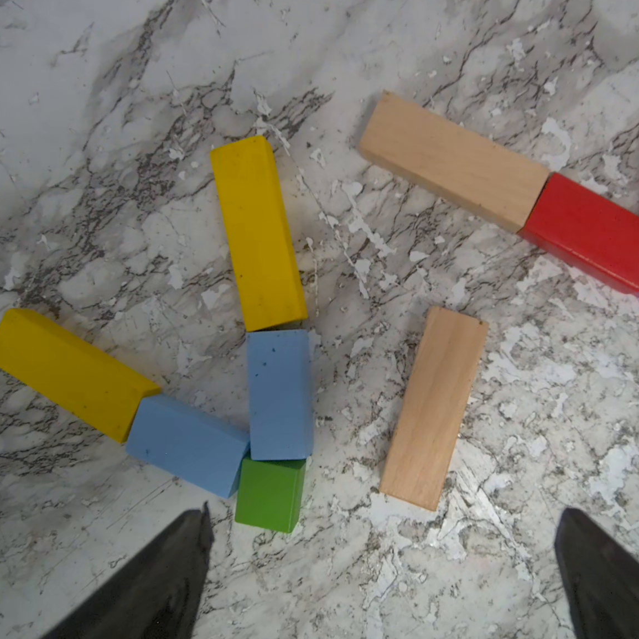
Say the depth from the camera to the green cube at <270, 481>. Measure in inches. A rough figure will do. Around 7 in.
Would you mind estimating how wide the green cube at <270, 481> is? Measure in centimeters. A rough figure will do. 3 cm or so.
